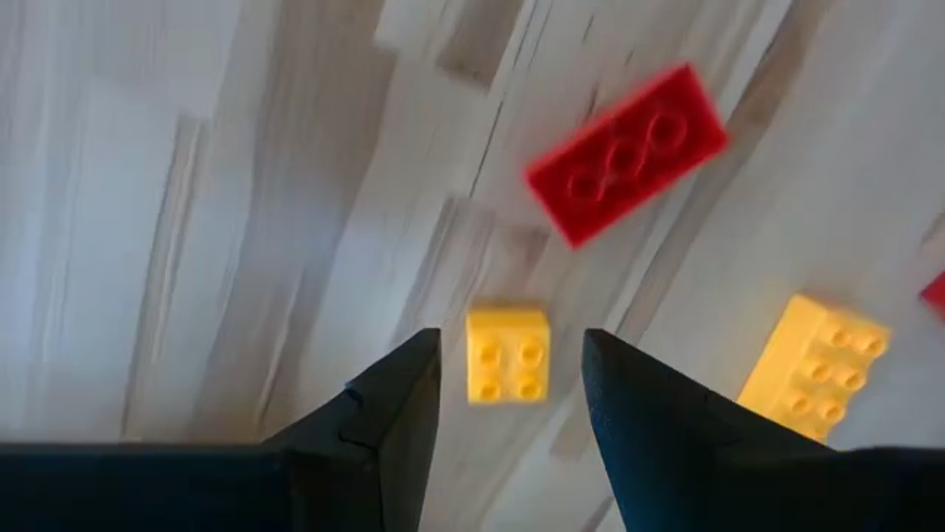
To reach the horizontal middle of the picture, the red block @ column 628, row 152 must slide left.
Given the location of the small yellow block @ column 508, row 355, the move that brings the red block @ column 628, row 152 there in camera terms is 40 mm to the left, 74 mm down and 23 mm forward.
